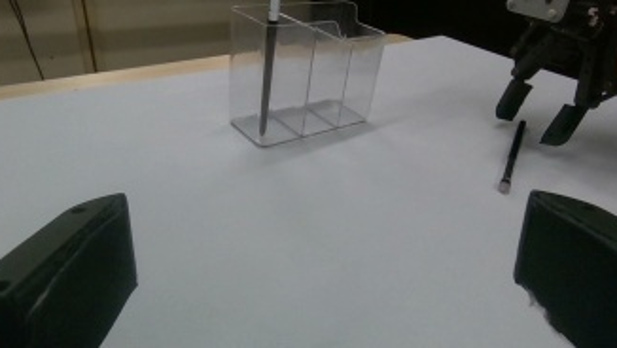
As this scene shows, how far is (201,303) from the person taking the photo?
0.206 metres

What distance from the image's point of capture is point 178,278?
0.714ft

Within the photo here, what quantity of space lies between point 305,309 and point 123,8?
1466mm

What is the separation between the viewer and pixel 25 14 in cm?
118.3

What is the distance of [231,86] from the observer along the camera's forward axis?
35.1cm

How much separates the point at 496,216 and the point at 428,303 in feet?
0.363

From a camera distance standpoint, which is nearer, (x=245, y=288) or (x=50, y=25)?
(x=245, y=288)

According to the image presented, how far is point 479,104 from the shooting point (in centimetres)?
48.1

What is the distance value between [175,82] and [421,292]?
33.6 cm

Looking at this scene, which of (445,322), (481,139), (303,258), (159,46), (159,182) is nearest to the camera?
(445,322)

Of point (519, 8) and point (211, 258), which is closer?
point (211, 258)

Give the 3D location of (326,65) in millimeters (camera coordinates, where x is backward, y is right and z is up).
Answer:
(-337, 14, 88)

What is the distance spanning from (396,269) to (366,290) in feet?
0.088

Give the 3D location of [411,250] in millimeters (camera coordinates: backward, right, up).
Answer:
(-261, 64, -48)

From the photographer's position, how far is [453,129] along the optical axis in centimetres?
41.9

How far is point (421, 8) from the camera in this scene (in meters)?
1.380

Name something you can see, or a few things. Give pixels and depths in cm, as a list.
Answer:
- pen [511,154]: 37.6 cm

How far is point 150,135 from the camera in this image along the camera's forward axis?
1.117 feet
